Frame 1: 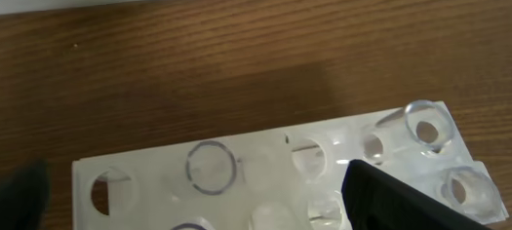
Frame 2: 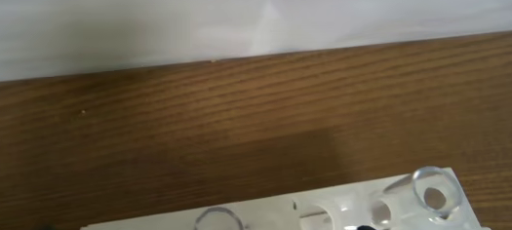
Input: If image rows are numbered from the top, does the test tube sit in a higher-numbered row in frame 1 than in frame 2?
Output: no
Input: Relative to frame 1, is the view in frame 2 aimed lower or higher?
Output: higher
